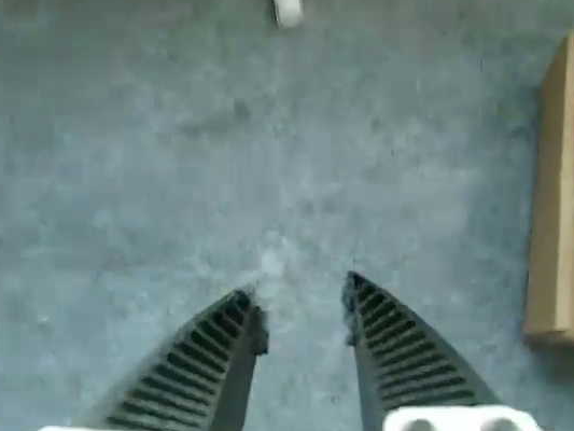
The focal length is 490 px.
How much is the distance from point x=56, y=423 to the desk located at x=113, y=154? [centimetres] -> 15.1
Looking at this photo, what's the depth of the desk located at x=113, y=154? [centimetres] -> 29.6
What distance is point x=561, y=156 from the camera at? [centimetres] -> 21.9
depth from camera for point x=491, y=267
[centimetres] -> 24.6
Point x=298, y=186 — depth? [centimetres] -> 27.3
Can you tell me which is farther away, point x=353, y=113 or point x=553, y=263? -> point x=353, y=113
